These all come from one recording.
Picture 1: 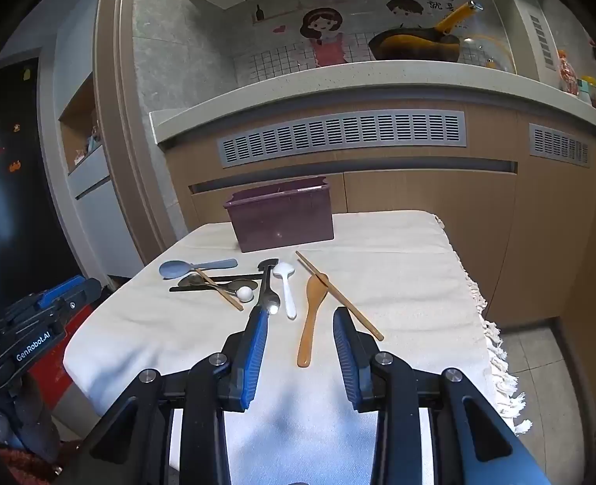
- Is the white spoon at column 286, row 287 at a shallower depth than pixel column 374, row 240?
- Yes.
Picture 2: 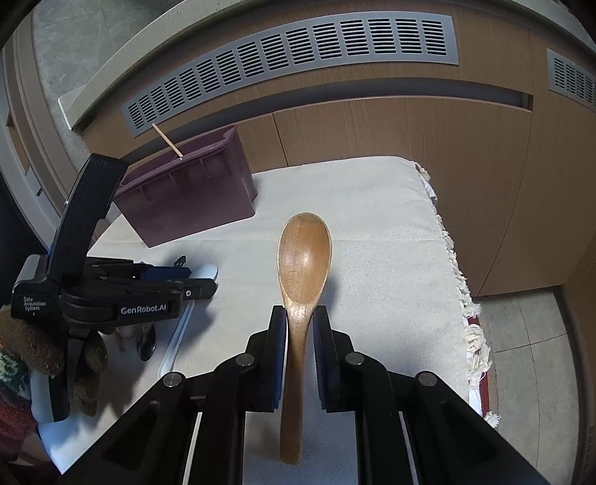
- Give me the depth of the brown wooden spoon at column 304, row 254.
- 137 mm.
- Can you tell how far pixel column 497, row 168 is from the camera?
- 291 mm.
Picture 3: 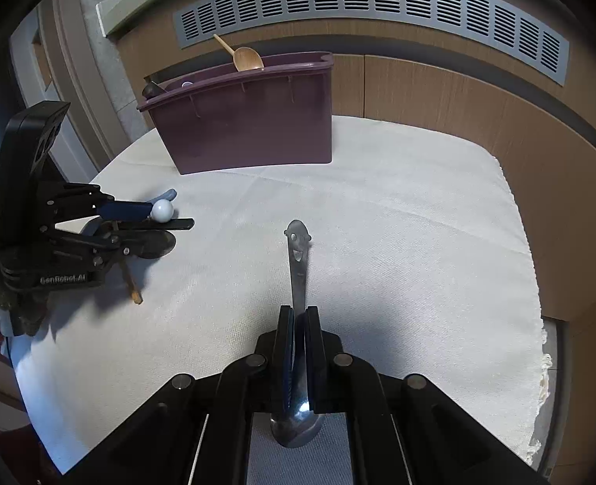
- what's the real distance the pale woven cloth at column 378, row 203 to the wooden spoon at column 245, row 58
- 199 mm.
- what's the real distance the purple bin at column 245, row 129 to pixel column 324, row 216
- 112 mm.
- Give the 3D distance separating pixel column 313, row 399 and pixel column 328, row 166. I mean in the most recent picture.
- 208 mm.
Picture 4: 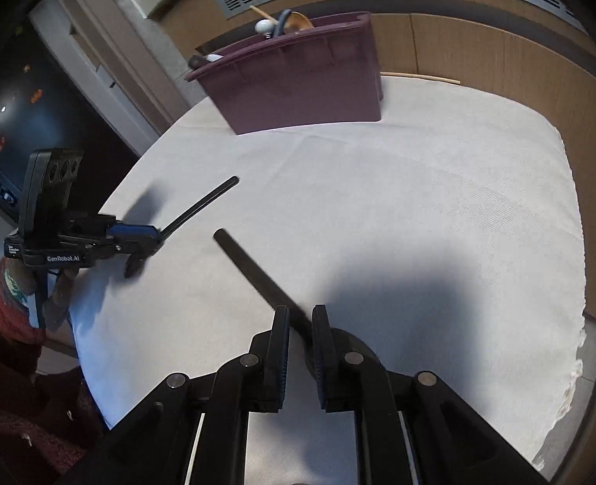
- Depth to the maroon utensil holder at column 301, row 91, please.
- 194 mm.
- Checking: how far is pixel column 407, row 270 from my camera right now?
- 121 mm.
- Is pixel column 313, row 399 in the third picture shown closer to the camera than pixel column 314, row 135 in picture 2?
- Yes.
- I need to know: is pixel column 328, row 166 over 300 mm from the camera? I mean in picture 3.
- No.
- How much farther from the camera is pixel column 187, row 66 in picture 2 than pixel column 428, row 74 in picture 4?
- 60 mm.
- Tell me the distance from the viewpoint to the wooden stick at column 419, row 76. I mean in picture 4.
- 226 mm.
